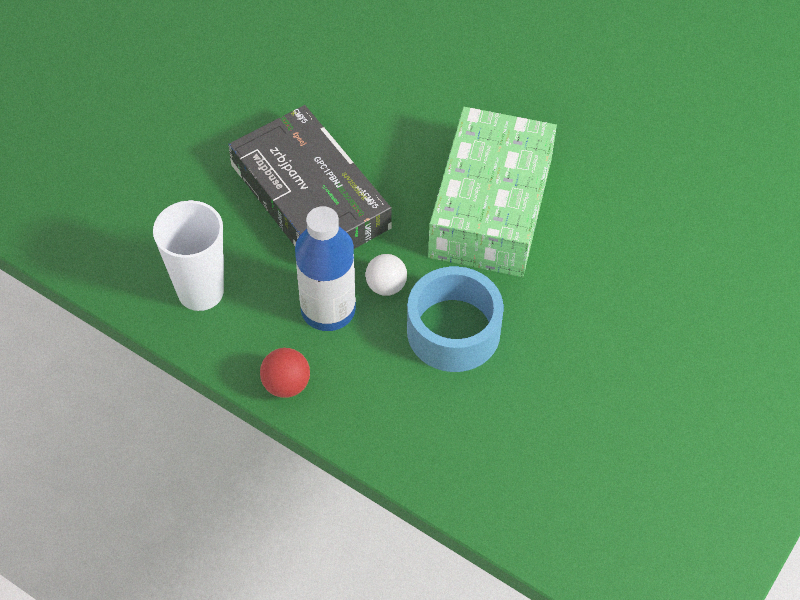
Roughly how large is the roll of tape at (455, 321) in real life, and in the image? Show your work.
Physical size ≈ 10.5 cm
Opposite edges: (455, 267), (455, 371)
Apparent size = 371 − 267 = 104 px
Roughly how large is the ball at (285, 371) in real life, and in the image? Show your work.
Physical size ≈ 4.8 cm
Opposite edges: (285, 348), (285, 397)
Apparent size = 397 − 348 = 49 px
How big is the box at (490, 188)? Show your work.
Physical size ≈ 17.1 cm
Opposite edges: (472, 266), (508, 115)
Apparent size = √((508 − 472)² + (266 − 115)²) = 155 px
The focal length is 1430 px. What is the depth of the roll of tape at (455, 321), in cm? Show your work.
Depth = focal length × physical size / apparent size = 1430 × 10.5 / 104 = 144.4 cm
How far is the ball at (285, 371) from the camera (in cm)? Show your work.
Depth = focal length × physical size / apparent size = 1430 × 4.8 / 49 = 140.1 cm
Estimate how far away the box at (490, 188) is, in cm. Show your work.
Depth = focal length × physical size / apparent size = 1430 × 17.1 / 155 = 157.8 cm
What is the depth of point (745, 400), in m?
1.424
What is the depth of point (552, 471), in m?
1.381
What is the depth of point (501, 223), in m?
1.460
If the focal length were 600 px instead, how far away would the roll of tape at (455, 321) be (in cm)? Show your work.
Depth = focal length × physical size / apparent size = 600 × 10.5 / 104 = 60.6 cm
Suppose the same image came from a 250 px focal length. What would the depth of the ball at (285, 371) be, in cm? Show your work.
Depth = focal length × physical size / apparent size = 250 × 4.8 / 49 = 24.5 cm
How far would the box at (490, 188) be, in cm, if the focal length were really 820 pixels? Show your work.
Depth = focal length × physical size / apparent size = 820 × 17.1 / 155 = 90.5 cm
